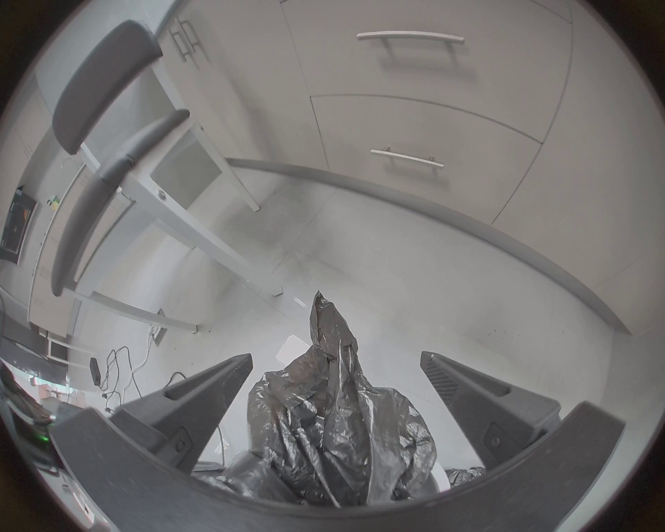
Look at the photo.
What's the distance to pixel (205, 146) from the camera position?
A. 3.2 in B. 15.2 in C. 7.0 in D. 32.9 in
B
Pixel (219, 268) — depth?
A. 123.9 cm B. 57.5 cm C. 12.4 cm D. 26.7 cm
B
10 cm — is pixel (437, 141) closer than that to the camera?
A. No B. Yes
A
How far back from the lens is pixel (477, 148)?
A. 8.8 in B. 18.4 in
A
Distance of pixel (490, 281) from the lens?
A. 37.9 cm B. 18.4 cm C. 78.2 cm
A
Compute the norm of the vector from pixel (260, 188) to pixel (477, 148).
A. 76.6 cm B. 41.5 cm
A
